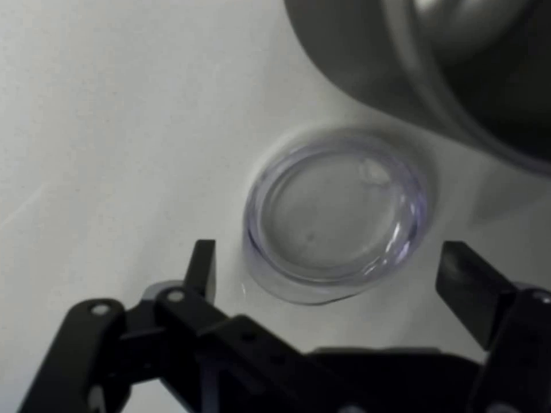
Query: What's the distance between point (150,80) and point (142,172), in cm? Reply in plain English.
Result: Going straight from point (150,80) to point (142,172) covers 4.0 centimeters.
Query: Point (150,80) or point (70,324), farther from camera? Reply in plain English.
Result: As for point (150,80) and point (70,324), the farther away is point (150,80).
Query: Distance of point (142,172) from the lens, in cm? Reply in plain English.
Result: The camera sees point (142,172) at a depth of 17.8 centimeters.
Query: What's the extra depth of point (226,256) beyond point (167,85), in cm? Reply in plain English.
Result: The depth of point (226,256) exceeds that of point (167,85) by 3.7 centimeters.
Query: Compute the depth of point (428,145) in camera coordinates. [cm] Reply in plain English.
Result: In camera coordinates, point (428,145) has a depth of 18.8 centimeters.
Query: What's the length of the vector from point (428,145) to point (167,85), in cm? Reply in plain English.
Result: Straight-line distance, point (428,145) to point (167,85): 11.3 centimeters.
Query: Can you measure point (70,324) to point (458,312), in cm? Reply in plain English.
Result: The Euclidean distance from point (70,324) to point (458,312) measures 12.4 centimeters.
